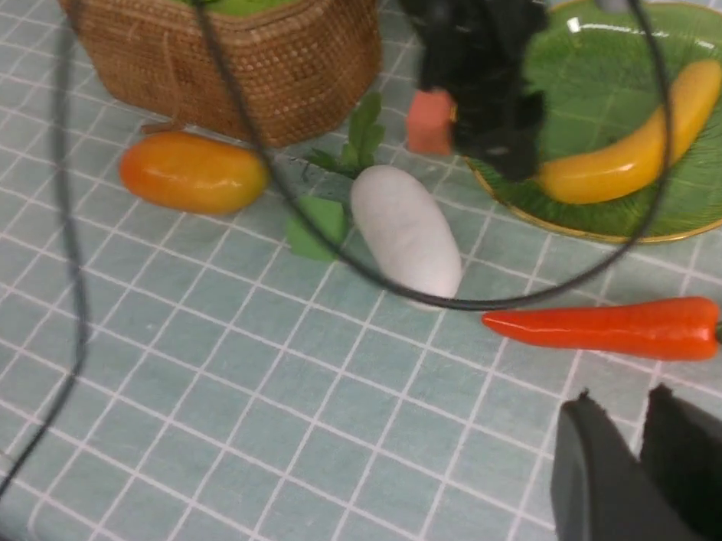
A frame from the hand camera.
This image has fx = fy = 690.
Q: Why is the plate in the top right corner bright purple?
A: The plate in the top right corner is actually green, not purple.
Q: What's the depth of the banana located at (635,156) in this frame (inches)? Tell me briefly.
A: The banana located at (635,156) appears at a camera distance of 19.0 inches.
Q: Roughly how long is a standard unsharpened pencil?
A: A standard unsharpened pencil is about 19 centimetres long.
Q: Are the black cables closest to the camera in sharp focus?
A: No, the black cables are blurry, while the items behind them look clearer.
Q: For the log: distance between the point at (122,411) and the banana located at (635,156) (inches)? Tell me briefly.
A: distance from the point at (122,411) to the banana located at (635,156) is roughly 15.8 inches
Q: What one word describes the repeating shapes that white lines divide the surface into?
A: Tiles
